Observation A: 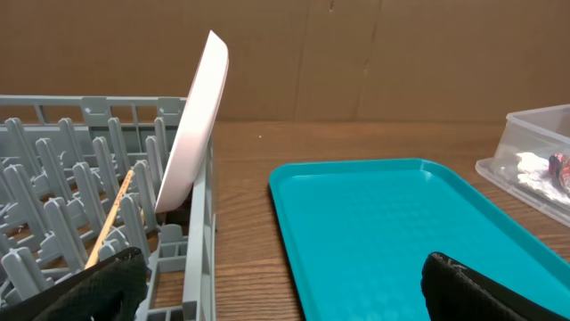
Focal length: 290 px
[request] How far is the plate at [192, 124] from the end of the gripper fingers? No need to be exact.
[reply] About 148 millimeters
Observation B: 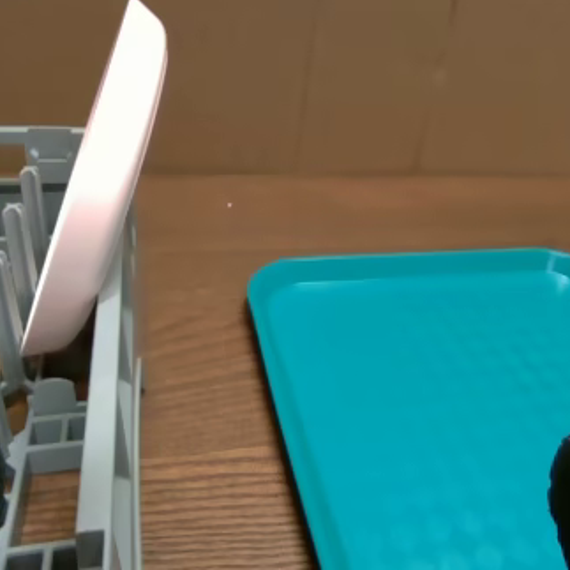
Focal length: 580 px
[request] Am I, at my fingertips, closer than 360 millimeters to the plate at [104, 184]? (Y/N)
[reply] Y
